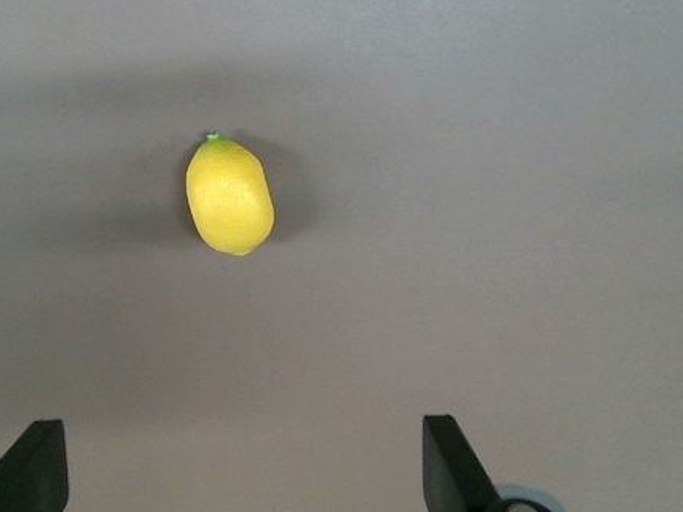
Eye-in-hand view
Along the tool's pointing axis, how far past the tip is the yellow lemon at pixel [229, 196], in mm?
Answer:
About 269 millimetres along the axis.
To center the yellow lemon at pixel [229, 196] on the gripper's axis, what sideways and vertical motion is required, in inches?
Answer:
It's 1.0 inches to the left and 1.4 inches up in the gripper's frame.
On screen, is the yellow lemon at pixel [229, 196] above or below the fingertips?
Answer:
In the image, the yellow lemon at pixel [229, 196] is above the fingertips.
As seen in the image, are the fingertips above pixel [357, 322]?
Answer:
No.
